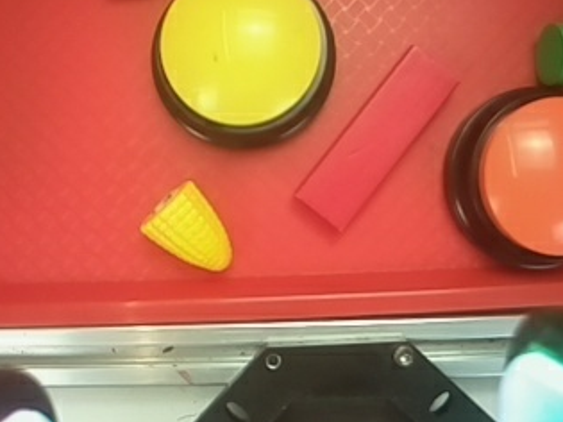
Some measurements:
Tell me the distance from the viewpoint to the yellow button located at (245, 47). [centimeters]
It's roughly 25.2 centimeters from the lens.

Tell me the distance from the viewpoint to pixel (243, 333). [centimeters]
It's roughly 28.5 centimeters from the lens.

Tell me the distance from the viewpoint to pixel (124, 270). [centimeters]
It's roughly 28.8 centimeters from the lens.

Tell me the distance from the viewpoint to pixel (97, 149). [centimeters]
It's roughly 28.8 centimeters from the lens.

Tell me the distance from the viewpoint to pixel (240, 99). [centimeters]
It's roughly 25.4 centimeters from the lens.

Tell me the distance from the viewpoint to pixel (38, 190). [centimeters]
It's roughly 28.8 centimeters from the lens.

